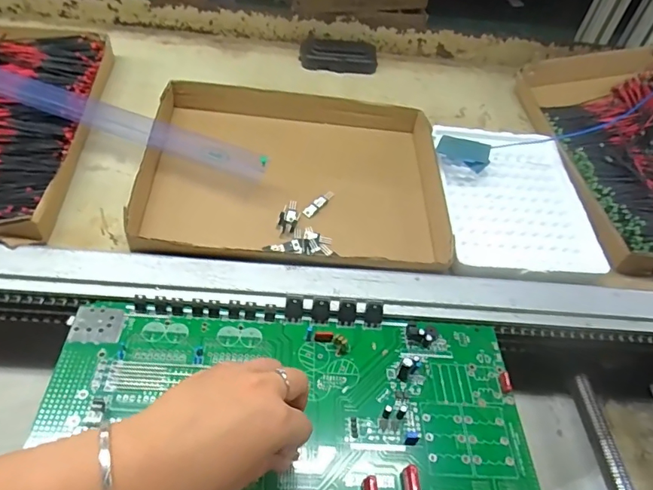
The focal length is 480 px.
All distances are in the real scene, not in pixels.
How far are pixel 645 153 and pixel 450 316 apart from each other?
13.92 inches

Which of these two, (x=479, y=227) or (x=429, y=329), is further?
(x=479, y=227)

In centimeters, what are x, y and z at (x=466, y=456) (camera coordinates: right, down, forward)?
(10.3, 15.7, 35.8)

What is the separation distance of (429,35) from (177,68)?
35.6 cm

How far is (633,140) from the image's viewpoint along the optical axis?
592 mm

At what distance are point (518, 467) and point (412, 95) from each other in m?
0.470

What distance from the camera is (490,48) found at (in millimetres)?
706

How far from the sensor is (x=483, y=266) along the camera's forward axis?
18.69 inches

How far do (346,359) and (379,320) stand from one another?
48 millimetres

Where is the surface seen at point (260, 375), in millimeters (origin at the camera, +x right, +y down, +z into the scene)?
(-39, 78, 282)

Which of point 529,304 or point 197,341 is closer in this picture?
point 197,341

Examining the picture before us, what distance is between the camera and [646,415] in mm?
518

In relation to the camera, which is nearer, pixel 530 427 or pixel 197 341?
pixel 197 341

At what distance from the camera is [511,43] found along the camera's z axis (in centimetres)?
70.2

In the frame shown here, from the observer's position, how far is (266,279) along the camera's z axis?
427mm

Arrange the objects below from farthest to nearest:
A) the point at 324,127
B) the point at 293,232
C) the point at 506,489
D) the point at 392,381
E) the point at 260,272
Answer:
the point at 324,127
the point at 293,232
the point at 260,272
the point at 392,381
the point at 506,489

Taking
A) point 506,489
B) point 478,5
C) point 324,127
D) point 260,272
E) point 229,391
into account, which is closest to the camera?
point 229,391

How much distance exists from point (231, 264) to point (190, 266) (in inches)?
1.43

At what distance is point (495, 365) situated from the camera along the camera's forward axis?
0.413m

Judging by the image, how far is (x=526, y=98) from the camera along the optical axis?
2.117ft

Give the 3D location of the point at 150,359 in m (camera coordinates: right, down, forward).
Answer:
(-0.140, 0.091, 0.373)

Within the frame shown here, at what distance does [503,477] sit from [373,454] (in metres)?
0.095

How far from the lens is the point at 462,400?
0.387m
